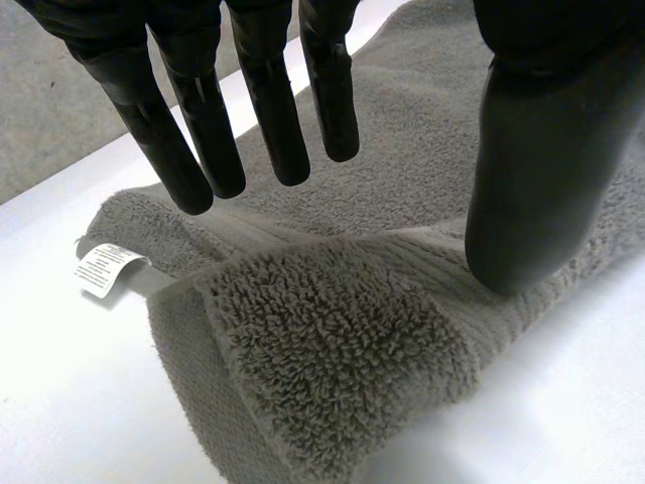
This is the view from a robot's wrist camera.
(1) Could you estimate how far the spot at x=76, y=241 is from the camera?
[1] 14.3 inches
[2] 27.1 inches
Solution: [1] 14.3 inches
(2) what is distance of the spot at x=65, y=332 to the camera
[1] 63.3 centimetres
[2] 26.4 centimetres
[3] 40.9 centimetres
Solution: [2] 26.4 centimetres
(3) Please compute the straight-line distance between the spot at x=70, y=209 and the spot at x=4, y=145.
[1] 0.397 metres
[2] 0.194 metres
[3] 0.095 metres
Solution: [2] 0.194 metres
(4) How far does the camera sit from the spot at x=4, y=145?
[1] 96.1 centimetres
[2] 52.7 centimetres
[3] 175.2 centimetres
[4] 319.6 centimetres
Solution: [2] 52.7 centimetres
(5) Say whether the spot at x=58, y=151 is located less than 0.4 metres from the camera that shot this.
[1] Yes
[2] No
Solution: [2] No
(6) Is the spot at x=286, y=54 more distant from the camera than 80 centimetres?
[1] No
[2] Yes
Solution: [1] No
